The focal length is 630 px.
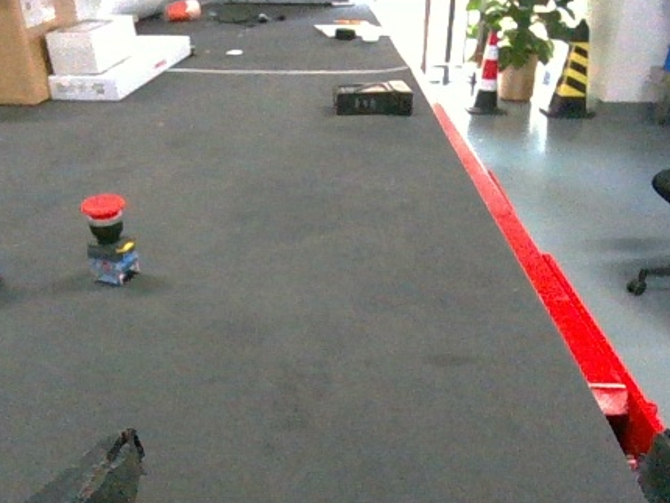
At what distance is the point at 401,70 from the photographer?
157.0cm

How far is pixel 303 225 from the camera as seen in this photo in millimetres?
739

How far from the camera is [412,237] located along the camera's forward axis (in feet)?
2.335

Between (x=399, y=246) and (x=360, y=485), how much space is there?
13.86 inches

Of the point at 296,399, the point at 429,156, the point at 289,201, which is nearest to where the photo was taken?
the point at 296,399

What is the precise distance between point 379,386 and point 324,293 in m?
0.150

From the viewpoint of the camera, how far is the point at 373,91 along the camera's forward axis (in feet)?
3.816

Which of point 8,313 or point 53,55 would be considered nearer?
point 8,313

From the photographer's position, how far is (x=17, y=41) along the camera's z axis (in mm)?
1173

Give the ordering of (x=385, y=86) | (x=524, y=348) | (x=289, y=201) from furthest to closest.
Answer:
(x=385, y=86)
(x=289, y=201)
(x=524, y=348)

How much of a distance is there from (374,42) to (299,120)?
3.056 feet

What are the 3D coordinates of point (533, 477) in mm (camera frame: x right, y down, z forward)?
(125, 142, 382)

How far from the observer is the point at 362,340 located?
517 millimetres

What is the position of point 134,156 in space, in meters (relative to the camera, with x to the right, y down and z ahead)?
(-0.304, -0.143, 0.963)

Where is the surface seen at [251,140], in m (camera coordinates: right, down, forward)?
(-0.136, -0.178, 1.037)

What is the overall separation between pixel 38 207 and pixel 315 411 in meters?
0.516

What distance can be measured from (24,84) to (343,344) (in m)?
0.996

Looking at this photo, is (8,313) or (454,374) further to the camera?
(8,313)

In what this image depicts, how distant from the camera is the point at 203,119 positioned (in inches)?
45.39

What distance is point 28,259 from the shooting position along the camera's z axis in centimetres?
63.6

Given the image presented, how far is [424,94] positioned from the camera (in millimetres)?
1340

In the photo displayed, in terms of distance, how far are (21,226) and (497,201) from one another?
577 mm

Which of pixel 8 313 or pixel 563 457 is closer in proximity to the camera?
pixel 563 457
